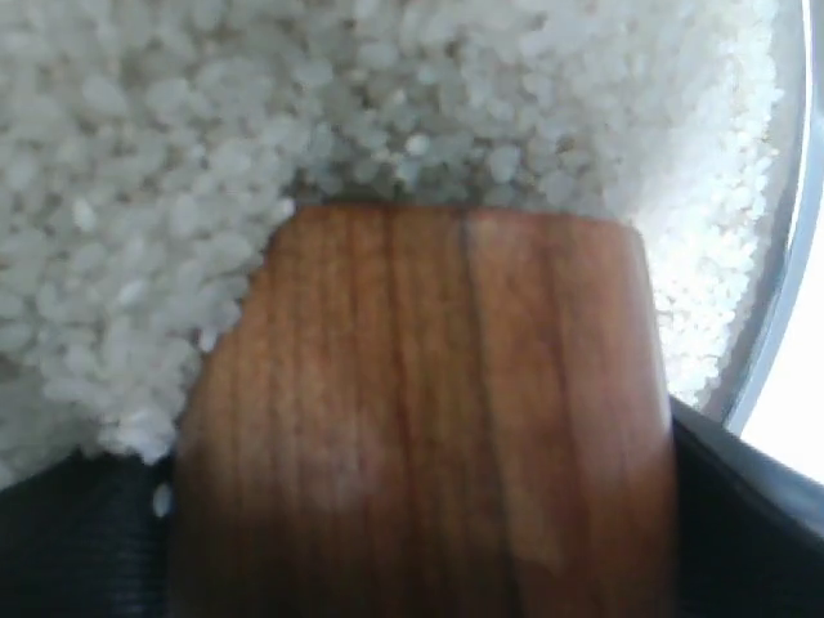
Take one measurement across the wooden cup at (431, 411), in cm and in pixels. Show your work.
Physical size ~ 6.8 cm
Opposite edges: (186, 411), (670, 411)
Size in the image = 670 - 186 = 484 px
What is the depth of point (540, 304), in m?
0.081
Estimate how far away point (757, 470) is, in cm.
8.4
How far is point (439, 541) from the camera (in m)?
0.073
